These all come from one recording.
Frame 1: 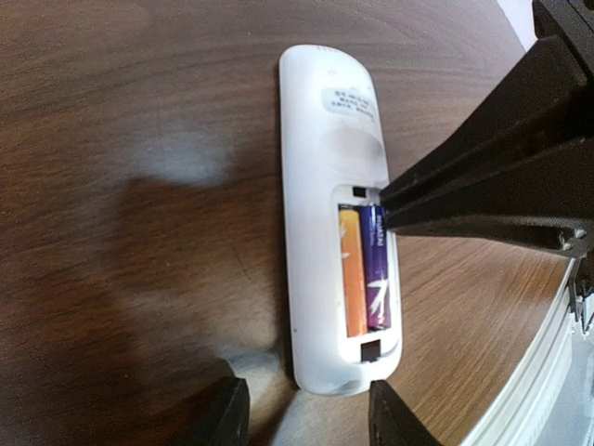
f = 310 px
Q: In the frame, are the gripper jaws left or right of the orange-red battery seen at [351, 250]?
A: left
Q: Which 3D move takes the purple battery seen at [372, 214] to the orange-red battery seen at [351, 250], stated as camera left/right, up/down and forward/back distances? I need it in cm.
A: left 0.8 centimetres; down 1.2 centimetres; back 0.5 centimetres
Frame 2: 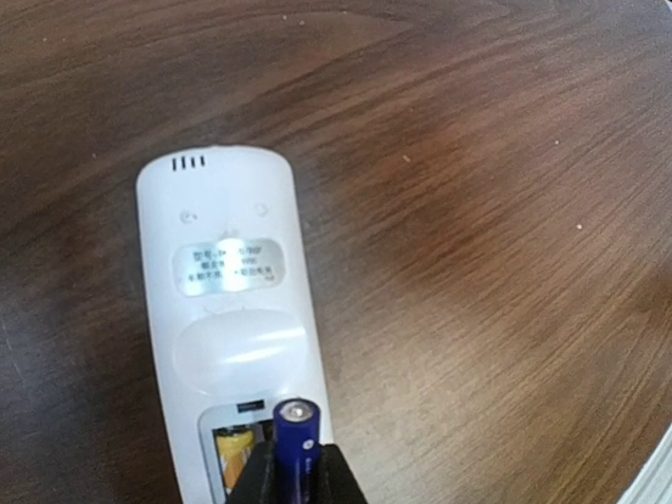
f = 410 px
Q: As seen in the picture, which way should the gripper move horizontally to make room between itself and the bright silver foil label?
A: right
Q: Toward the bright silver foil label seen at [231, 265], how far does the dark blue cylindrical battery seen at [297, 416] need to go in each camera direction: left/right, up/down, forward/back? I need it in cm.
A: left 1.6 centimetres; up 3.0 centimetres; forward 1.9 centimetres
